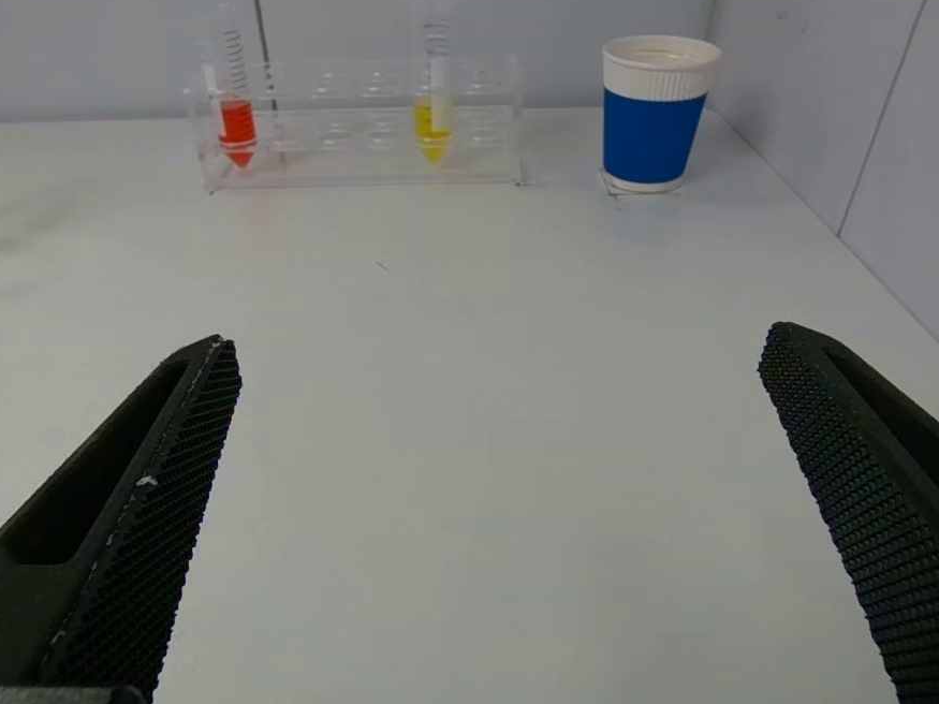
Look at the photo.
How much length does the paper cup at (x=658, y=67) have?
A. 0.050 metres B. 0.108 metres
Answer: B.
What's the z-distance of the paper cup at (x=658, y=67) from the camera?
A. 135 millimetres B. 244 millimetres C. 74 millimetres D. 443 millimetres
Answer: D.
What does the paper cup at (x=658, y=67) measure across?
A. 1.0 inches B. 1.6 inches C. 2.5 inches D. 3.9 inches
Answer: C.
